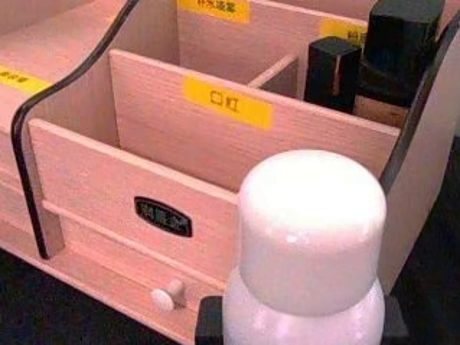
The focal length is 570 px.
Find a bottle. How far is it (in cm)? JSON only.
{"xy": [302, 296], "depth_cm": 12.4}
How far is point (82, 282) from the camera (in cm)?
29.2
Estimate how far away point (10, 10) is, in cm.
36.4
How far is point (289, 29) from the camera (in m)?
0.307
